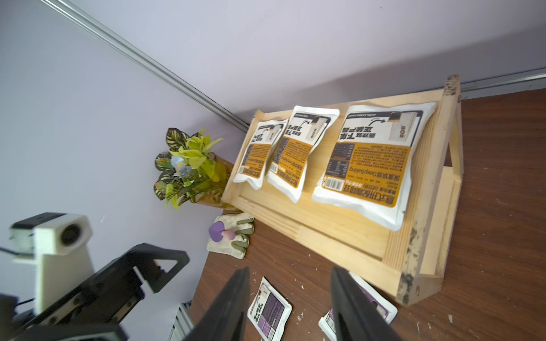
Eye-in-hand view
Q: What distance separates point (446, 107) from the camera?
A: about 16.2 cm
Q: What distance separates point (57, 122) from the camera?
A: about 51.2 cm
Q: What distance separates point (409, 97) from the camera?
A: about 19.3 cm
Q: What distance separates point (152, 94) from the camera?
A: about 64.4 cm
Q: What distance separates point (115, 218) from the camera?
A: about 60.6 cm
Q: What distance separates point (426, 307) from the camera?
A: about 29.0 cm
